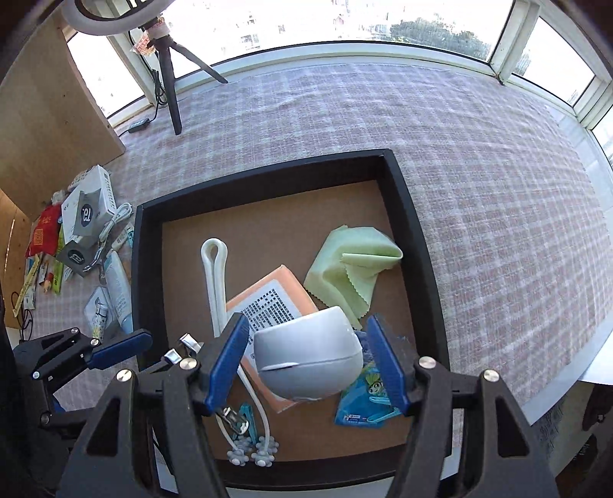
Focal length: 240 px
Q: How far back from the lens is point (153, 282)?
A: Around 24.2 cm
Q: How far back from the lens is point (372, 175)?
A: Around 26.6 cm
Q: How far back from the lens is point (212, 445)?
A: Around 20.2 cm
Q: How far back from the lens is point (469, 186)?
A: Around 26.7 cm
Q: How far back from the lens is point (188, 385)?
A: Around 6.3 cm
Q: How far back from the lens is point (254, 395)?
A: Around 19.1 cm
